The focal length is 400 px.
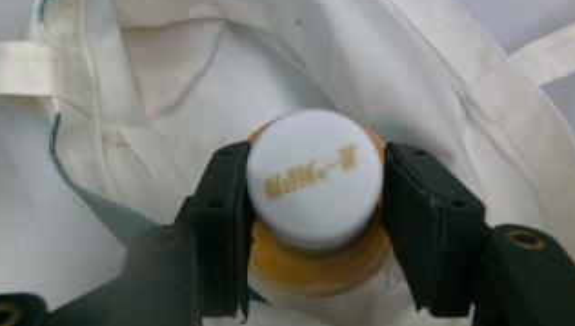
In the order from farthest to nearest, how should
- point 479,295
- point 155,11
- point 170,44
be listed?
point 170,44
point 155,11
point 479,295

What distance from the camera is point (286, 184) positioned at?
3.50 inches

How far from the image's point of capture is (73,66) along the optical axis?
0.18 meters

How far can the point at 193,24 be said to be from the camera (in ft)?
0.82

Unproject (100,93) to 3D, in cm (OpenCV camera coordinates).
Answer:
(-9.5, -3.5, 19.9)

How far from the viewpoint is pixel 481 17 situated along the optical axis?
26.9cm

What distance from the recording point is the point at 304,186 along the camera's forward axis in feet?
0.29

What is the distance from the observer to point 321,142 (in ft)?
0.30

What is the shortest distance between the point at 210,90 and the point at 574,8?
0.25m

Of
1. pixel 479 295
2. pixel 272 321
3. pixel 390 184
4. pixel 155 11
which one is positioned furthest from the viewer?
pixel 155 11

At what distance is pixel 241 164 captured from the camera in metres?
0.09

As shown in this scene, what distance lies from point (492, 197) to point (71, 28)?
22.7 cm

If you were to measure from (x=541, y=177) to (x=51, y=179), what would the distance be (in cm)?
28.8

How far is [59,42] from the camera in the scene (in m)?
0.18

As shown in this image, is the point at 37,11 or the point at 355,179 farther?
the point at 37,11

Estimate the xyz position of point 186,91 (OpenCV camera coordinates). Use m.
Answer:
(-0.066, -0.047, 0.256)

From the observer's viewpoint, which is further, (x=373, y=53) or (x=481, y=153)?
(x=481, y=153)

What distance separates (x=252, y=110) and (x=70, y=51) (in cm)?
11.0

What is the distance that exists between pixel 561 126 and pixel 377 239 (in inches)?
5.27

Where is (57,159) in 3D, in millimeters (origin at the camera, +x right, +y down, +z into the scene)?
(-94, -2, 159)

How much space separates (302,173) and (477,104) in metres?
0.17

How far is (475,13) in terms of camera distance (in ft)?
0.89

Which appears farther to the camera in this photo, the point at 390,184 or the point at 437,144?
the point at 437,144
